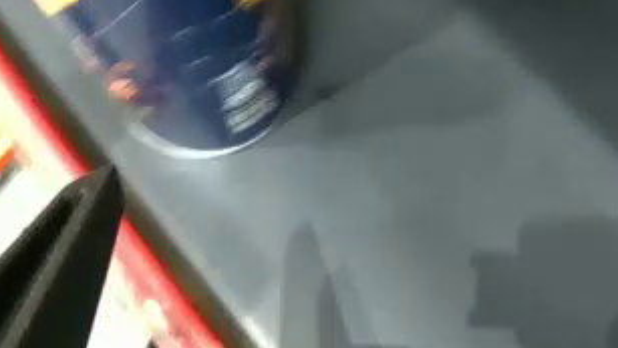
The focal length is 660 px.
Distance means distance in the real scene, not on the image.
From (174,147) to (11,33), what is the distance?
88mm

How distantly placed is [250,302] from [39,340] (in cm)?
14.5

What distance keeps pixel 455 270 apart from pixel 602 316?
0.173 ft

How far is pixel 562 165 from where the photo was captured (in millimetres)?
243

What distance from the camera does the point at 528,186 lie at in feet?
0.790

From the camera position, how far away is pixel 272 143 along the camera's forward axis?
25.2 centimetres

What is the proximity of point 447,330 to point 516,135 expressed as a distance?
0.261ft

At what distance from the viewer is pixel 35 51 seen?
27.3 cm

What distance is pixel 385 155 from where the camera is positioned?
0.814 feet

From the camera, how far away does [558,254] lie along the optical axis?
0.231 m

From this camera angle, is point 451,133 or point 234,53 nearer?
point 234,53

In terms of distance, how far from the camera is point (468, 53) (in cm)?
26.2

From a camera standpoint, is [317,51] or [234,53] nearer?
[234,53]

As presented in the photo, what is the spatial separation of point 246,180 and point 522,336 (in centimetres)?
11.3

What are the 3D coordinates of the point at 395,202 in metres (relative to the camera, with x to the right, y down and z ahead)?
(0.032, 0.011, 0.241)

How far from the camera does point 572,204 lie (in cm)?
23.7

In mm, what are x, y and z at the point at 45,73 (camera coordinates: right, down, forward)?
(-105, -40, 269)

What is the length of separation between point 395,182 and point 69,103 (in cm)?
13.1

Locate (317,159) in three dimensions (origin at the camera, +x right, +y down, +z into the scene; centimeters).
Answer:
(0.3, -0.5, 24.9)

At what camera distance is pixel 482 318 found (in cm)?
22.4
